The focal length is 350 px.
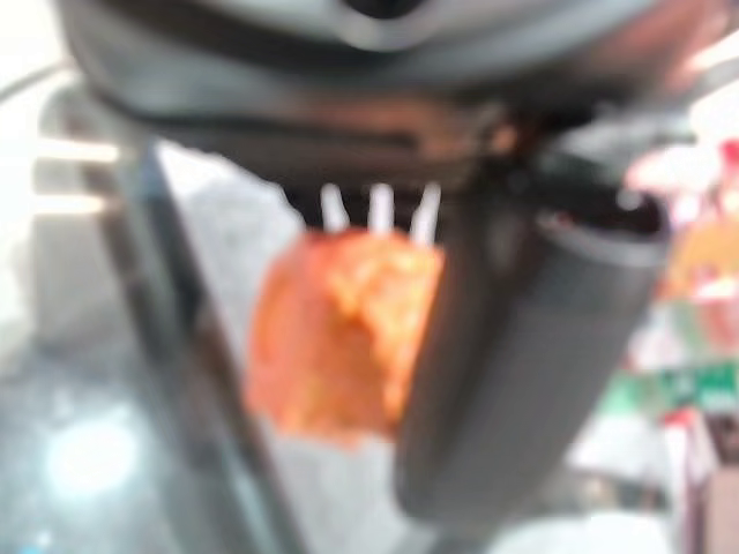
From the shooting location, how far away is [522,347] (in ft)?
0.164

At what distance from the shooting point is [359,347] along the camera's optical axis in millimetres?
81

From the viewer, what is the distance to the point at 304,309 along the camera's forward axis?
100mm

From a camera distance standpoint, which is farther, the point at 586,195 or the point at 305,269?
the point at 305,269

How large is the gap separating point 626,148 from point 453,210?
0.085ft

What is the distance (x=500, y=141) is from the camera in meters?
0.054

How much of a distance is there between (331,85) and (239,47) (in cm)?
1.1

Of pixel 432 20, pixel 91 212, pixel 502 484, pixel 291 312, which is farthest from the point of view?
pixel 91 212

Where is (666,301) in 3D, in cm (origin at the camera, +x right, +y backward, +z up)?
(23.5, -29.2, -0.9)

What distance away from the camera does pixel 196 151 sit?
0.060 metres

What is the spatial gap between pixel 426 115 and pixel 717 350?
0.343m

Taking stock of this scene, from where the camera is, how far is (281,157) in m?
0.062

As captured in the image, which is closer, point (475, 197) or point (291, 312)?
point (475, 197)

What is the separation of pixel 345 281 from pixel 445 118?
0.057m

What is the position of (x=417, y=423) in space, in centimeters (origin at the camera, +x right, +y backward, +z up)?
(0.5, -6.2, -2.3)

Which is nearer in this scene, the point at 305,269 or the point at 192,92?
the point at 192,92

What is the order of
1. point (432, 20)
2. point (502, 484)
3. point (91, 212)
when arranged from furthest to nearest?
1. point (91, 212)
2. point (502, 484)
3. point (432, 20)

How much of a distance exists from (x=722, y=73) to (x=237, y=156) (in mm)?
87

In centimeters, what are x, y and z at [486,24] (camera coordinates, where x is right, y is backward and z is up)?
(1.2, -4.0, 3.1)

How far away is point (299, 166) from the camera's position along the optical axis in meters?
0.067

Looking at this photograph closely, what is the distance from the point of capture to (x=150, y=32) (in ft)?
0.126

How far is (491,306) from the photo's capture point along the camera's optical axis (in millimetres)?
50

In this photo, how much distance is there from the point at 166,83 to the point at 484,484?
7.8 centimetres
